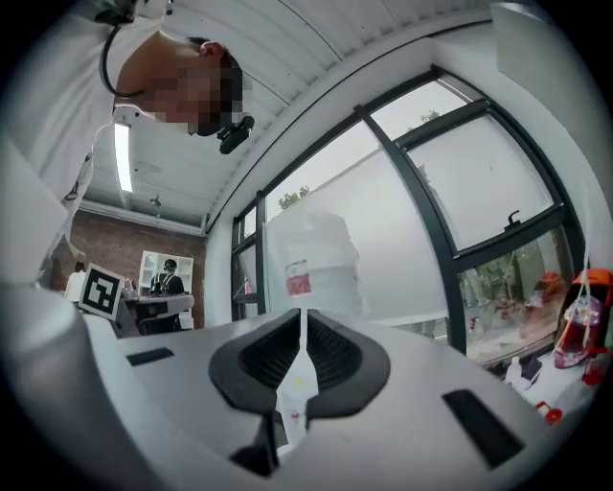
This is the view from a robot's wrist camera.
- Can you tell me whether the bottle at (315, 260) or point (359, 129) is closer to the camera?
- the bottle at (315, 260)
